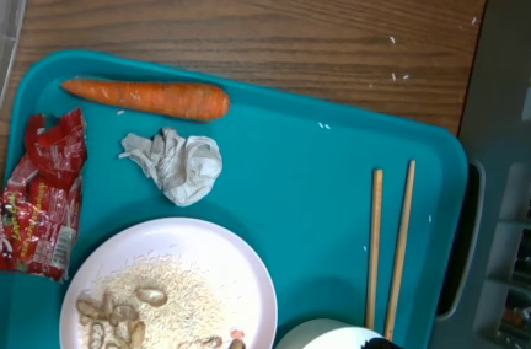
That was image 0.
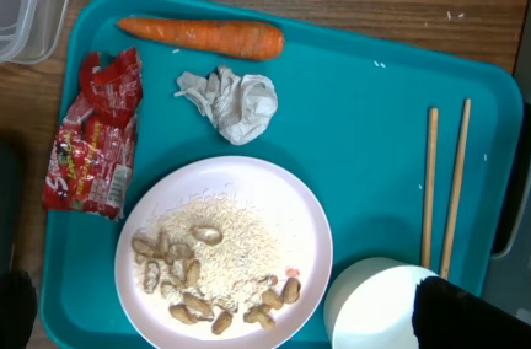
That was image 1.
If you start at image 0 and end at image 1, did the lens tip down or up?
down
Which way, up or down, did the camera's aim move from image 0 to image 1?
down
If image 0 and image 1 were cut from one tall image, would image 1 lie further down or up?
down
